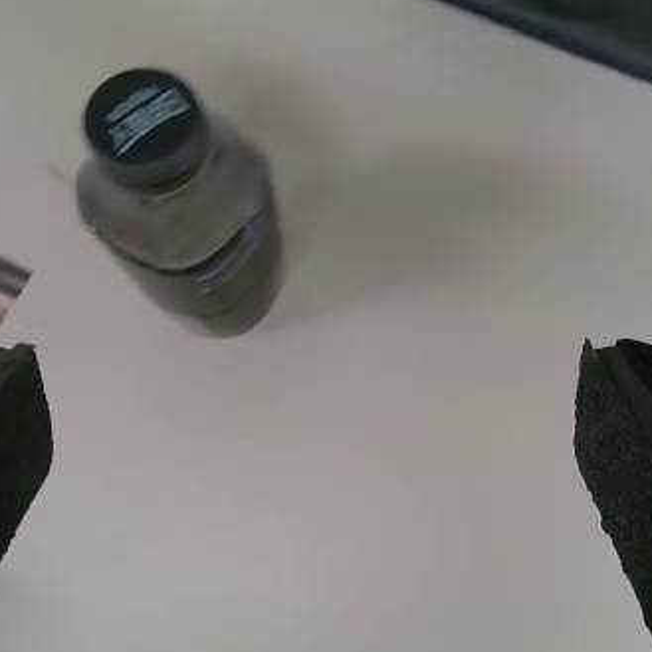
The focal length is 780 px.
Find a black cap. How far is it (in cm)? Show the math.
Pixel: (141, 119)
Endpoints: (119, 74), (172, 181)
Apparent span = √((172 - 119)² + (181 - 74)²) = 119 px
Physical span ≈ 4.0 cm
Distance from the camera = focal length · physical span / apparent span = 780 · 4.0 / 119 = 26.2 cm
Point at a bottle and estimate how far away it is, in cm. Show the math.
Pixel: (177, 197)
Endpoints: (124, 260), (243, 141)
Apparent span = √((243 - 124)² + (260 - 141)²) = 168 px
Physical span ≈ 6.3 cm
Distance from the camera = focal length · physical span / apparent span = 780 · 6.3 / 168 = 29.2 cm
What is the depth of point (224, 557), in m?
0.367
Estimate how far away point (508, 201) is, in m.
0.428
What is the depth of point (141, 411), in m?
0.387
